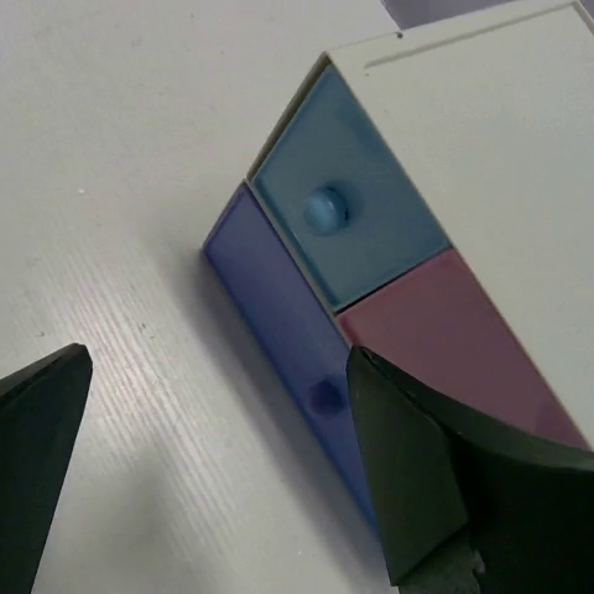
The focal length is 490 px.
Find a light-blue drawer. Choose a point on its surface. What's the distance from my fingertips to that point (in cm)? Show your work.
Where the fingertips would meet: at (217, 358), depth ≈ 14.9 cm
Light-blue drawer: at (368, 217), depth ≈ 17.6 cm
Forward = object depth − fingertip depth = 17.6 − 14.9 = 2.7 cm
Right of the fingertips ≈ 5.4 cm
Down from the fingertips ≈ -4.8 cm
Straight-line distance = √(forward² + right² + down²) = √(2.7² + 5.4² + (-4.8)²) = 7.7 cm
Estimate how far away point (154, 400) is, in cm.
26.4
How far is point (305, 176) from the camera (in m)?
0.19
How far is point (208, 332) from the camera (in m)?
0.29
